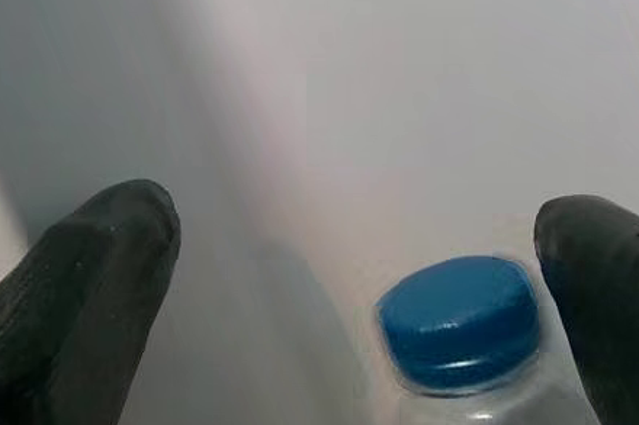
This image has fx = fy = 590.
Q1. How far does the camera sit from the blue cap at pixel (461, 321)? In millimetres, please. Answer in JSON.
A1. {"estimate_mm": 96}

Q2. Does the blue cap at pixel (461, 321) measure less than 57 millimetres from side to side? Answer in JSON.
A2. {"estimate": true}

